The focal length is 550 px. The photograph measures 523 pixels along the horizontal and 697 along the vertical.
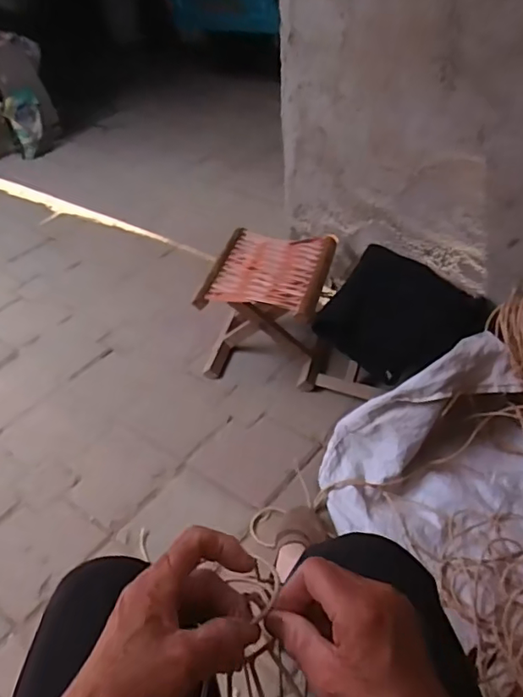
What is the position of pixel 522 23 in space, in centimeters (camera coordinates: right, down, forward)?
(43.2, -53.8, 90.4)

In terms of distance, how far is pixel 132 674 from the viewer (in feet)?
0.905

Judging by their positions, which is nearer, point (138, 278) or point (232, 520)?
point (232, 520)

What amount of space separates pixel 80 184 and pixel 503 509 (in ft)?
6.634

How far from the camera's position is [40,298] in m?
1.647

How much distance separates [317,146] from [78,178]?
1439 millimetres

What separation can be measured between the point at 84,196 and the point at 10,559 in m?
1.597

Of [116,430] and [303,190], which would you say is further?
[303,190]

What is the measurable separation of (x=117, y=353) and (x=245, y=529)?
63.5 cm

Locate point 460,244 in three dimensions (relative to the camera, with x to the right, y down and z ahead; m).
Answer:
(0.443, -0.232, 1.215)

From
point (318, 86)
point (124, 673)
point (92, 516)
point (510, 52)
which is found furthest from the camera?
point (318, 86)

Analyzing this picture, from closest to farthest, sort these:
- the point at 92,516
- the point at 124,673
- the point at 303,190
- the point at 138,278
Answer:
1. the point at 124,673
2. the point at 92,516
3. the point at 303,190
4. the point at 138,278

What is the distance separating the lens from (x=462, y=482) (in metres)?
1.092

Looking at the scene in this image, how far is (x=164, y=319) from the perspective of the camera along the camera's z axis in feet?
5.038

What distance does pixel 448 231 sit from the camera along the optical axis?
3.985 feet

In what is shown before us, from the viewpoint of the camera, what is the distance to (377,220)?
1.312 meters

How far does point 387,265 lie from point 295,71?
1.552ft

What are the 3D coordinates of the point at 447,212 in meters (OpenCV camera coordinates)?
(0.405, -0.296, 1.191)

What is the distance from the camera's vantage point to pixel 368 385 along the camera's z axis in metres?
1.281

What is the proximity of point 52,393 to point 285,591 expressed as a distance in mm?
1119

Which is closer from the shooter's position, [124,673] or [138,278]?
[124,673]

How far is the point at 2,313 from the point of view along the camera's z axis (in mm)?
1627

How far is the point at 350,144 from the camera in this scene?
123.0 centimetres
